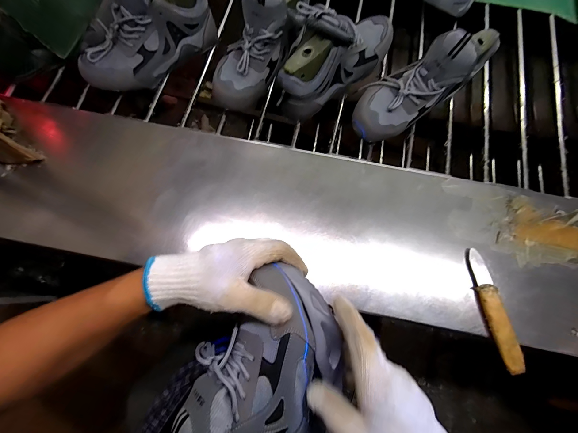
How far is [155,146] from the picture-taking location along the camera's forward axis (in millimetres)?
450

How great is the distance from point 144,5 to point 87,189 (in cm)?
31.4

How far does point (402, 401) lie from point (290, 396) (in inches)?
4.14

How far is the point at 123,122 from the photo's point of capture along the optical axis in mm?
468

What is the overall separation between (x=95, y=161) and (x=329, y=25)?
436 millimetres

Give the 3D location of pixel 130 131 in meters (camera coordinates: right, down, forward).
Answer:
(-0.278, -0.150, 0.459)

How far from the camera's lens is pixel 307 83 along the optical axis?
424 mm

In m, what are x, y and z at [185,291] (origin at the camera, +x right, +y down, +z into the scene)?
(-0.106, 0.077, 0.270)

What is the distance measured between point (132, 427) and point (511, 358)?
1.875ft

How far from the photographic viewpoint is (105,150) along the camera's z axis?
0.452 meters

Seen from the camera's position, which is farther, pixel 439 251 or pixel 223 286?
pixel 439 251

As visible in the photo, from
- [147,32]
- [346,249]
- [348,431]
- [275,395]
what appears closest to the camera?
[348,431]

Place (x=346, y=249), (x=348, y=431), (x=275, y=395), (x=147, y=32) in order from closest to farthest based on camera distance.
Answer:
(x=348, y=431), (x=275, y=395), (x=346, y=249), (x=147, y=32)

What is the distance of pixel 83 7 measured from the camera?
1.533ft

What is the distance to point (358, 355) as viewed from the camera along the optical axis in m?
0.257

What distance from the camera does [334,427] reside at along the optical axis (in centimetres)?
24.4

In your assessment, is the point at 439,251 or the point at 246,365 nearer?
the point at 246,365

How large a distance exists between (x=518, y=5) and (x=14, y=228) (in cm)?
106.2

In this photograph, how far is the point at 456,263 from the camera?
0.394 m

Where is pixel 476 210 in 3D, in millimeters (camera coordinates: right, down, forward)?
(298, -10, 416)

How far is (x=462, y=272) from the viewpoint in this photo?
1.277 feet

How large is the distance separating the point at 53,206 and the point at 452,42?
0.660 meters

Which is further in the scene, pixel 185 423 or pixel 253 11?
pixel 253 11
